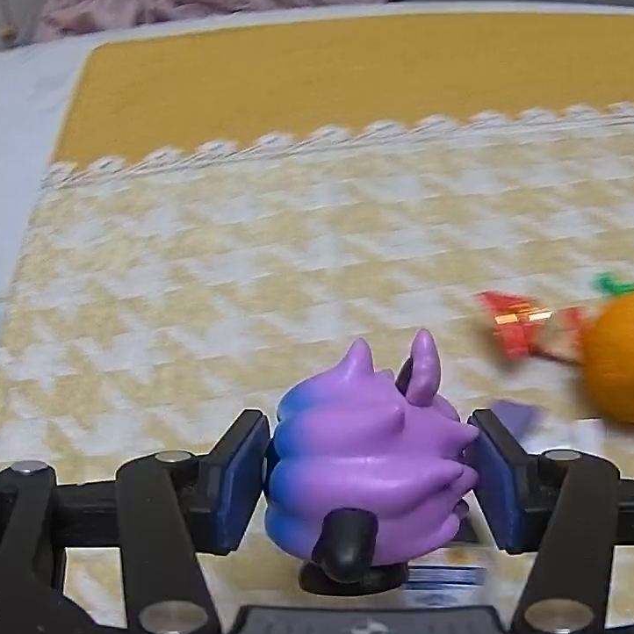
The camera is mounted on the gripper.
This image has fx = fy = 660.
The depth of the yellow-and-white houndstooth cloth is 32.4 centimeters.
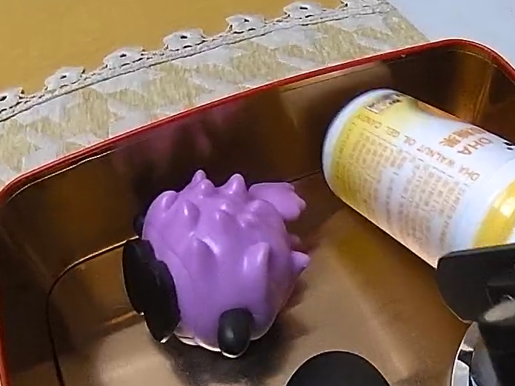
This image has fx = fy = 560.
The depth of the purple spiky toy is 15.0 centimeters.
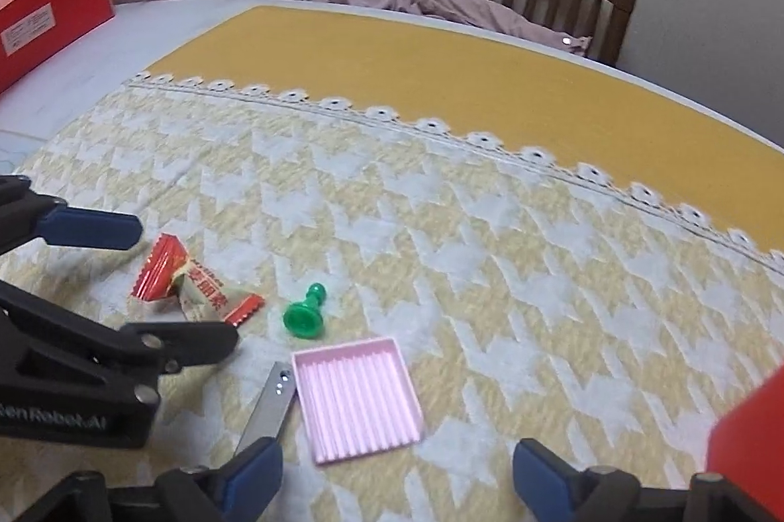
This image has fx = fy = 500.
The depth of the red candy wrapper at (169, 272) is 19.7 centimeters.
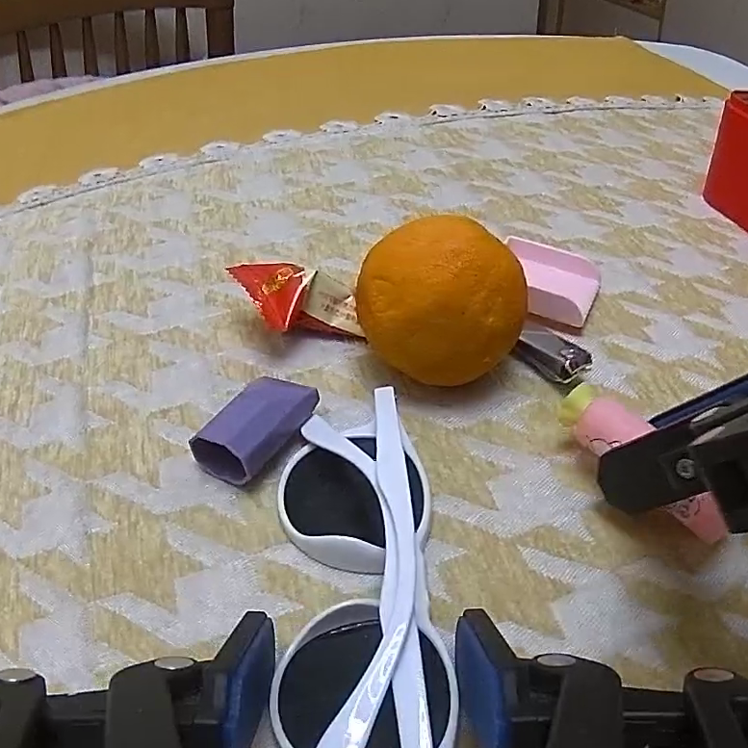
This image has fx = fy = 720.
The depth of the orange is 20.2 centimeters.
